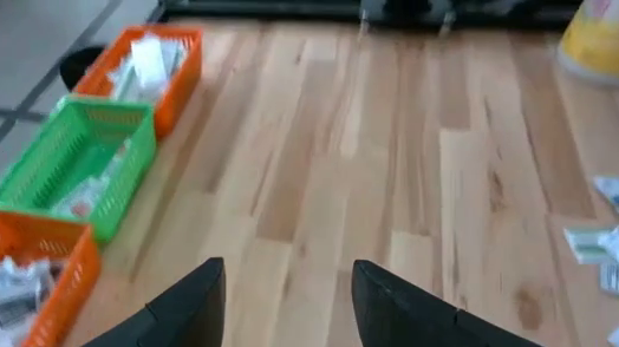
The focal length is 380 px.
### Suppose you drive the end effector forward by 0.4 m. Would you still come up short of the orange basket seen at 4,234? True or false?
False

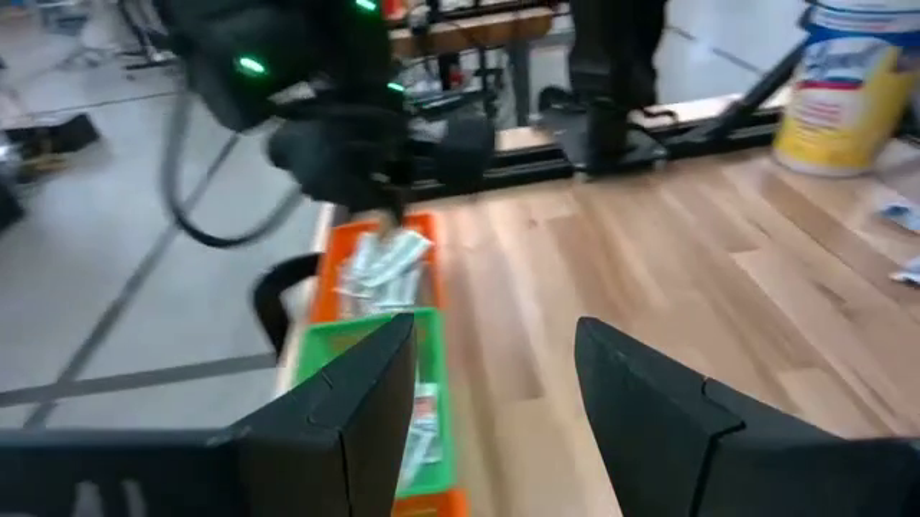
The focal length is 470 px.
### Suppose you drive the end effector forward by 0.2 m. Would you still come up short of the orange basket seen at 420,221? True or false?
True

